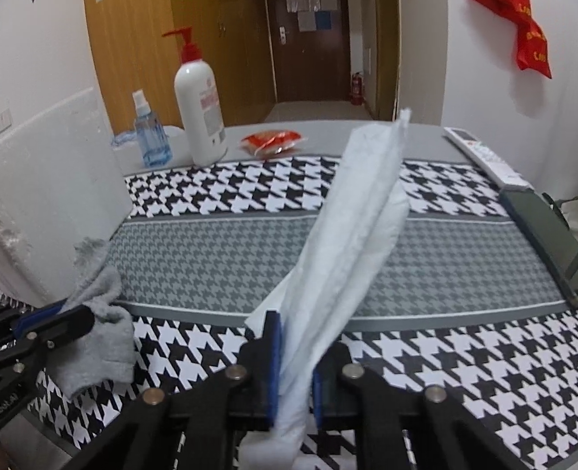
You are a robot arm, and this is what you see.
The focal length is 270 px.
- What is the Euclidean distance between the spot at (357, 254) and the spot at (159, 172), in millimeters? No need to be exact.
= 374
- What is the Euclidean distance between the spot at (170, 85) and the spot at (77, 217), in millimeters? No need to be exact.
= 1326
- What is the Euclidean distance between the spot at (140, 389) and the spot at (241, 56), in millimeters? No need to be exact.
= 2523
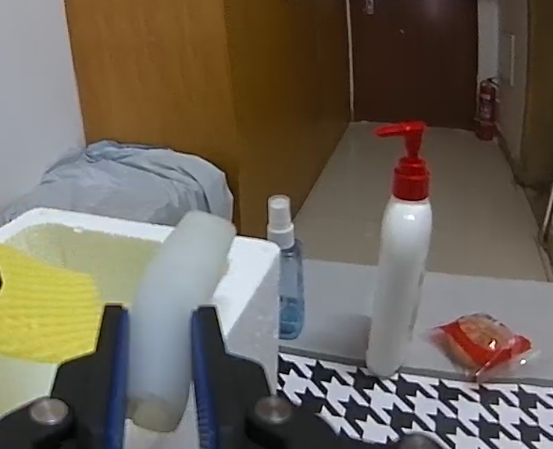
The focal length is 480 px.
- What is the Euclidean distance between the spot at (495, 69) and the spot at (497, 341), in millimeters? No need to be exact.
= 3582
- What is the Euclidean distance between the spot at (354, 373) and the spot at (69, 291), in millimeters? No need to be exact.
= 267
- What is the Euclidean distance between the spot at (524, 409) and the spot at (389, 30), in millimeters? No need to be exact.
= 3596
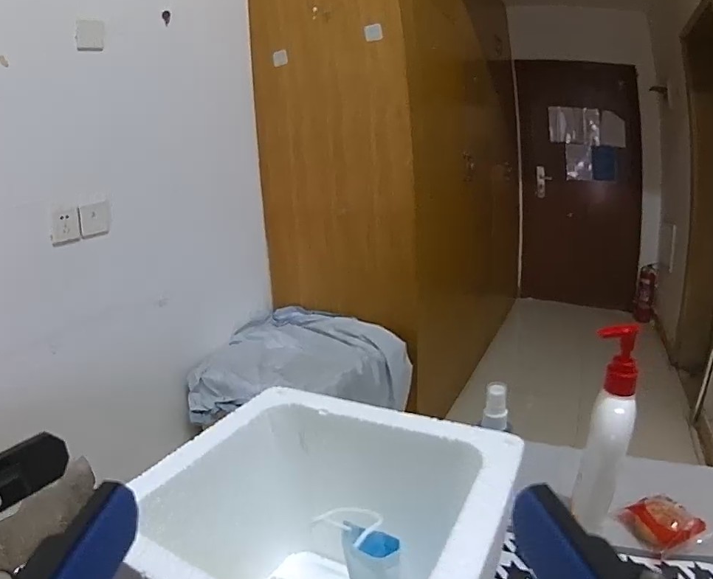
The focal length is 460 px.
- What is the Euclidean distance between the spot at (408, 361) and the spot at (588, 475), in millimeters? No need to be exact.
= 1195
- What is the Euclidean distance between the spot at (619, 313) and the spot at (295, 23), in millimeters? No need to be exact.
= 3228
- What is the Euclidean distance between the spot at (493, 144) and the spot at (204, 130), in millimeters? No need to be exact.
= 1774
